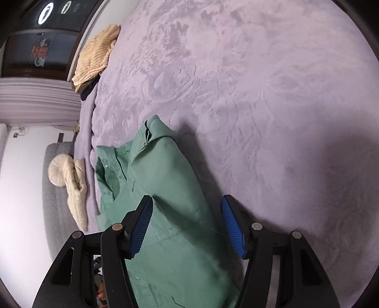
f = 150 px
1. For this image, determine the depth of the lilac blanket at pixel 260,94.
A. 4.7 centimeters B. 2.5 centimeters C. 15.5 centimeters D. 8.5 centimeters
D. 8.5 centimeters
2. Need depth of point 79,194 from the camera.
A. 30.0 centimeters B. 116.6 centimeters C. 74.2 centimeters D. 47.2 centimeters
D. 47.2 centimeters
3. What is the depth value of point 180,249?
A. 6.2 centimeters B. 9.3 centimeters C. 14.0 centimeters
C. 14.0 centimeters
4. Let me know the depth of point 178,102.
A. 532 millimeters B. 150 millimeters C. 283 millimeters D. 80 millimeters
B. 150 millimeters
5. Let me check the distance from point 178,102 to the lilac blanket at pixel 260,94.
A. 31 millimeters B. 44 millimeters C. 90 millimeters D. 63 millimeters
C. 90 millimeters
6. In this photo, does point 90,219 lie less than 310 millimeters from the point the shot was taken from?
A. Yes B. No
B. No
